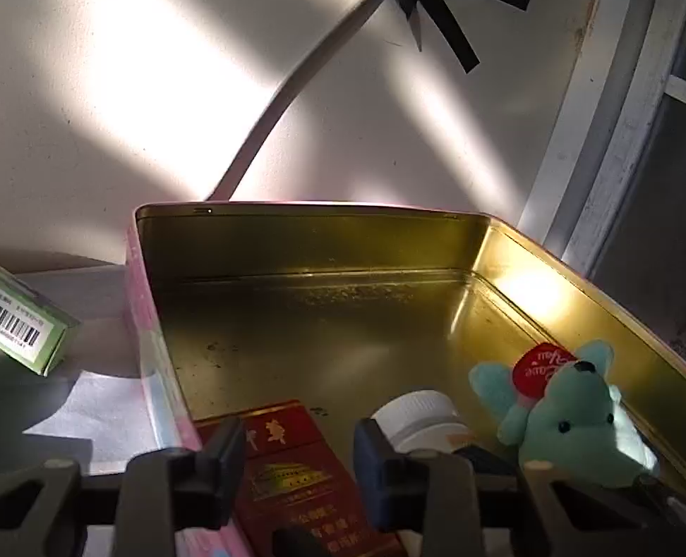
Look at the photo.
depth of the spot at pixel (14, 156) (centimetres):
29
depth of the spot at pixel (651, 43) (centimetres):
45
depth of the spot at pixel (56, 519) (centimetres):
7
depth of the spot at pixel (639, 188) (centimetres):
51
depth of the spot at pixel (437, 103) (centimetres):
44
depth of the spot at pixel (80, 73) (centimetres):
29
